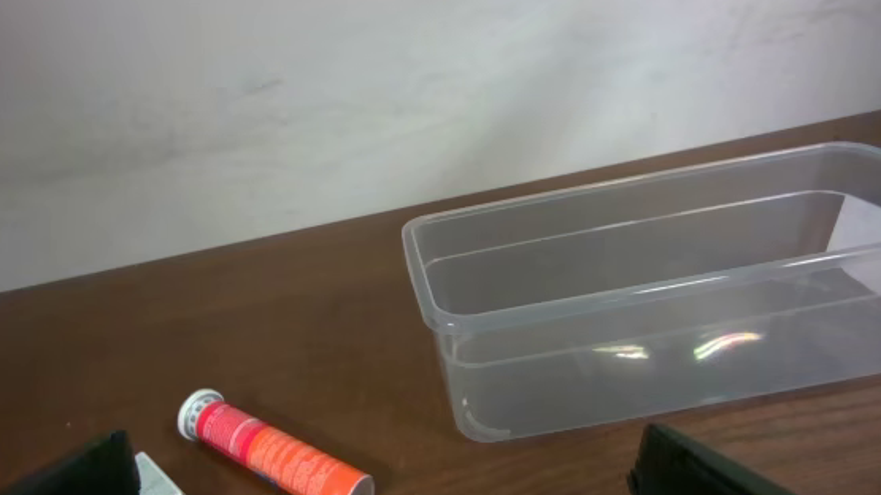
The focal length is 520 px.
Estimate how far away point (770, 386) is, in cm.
29.5
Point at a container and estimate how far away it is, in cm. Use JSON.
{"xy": [654, 294], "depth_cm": 24.7}
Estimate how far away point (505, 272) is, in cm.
35.1
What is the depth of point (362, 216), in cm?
63.1
